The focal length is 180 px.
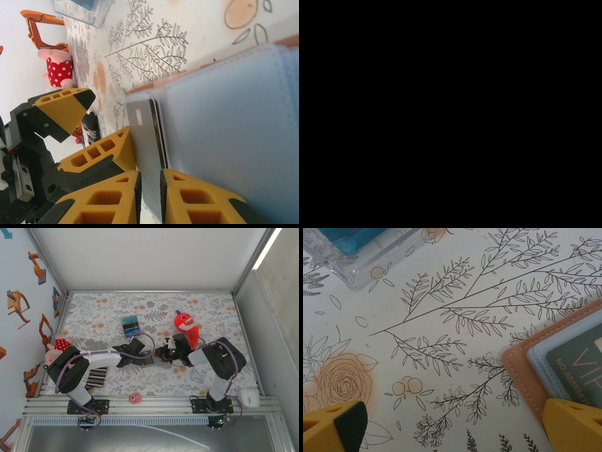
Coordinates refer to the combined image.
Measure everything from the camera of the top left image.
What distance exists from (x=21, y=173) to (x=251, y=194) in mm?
160

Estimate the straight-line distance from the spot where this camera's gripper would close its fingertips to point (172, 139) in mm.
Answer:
24

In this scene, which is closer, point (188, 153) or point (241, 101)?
point (241, 101)

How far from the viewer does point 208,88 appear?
0.237 ft

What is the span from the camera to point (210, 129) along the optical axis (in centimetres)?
7.5

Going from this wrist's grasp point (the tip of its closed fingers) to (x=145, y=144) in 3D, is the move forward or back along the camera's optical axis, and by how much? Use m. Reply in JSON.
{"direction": "forward", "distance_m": 0.035}

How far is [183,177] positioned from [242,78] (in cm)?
4.7

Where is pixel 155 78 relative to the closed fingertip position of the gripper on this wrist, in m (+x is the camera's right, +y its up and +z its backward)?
(0.003, 0.056, -0.031)

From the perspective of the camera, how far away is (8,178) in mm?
140

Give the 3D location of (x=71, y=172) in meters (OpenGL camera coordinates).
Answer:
(-0.053, -0.041, -0.124)

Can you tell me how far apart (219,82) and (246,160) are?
2.9 cm

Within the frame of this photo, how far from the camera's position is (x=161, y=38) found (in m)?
0.109

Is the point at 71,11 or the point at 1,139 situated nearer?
the point at 1,139

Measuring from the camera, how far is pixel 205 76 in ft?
0.240

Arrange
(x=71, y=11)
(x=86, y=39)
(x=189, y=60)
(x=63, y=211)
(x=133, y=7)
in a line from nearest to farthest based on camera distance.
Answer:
(x=63, y=211) < (x=189, y=60) < (x=133, y=7) < (x=71, y=11) < (x=86, y=39)

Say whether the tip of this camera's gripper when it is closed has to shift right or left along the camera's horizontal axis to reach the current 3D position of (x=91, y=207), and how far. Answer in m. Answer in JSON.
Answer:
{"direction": "left", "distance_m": 0.020}

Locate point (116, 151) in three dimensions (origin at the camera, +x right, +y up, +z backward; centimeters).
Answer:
(-2.5, -2.9, -13.5)

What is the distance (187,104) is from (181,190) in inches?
1.45

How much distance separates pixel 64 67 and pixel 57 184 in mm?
436

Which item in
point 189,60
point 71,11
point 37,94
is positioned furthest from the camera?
point 37,94

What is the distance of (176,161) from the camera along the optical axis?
102 mm

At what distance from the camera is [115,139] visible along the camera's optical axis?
145 millimetres

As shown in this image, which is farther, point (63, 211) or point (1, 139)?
point (1, 139)

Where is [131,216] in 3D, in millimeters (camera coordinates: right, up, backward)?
(-6, -34, -60)

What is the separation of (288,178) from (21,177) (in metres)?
0.169

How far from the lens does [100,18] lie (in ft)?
0.672

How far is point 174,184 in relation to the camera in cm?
7.4
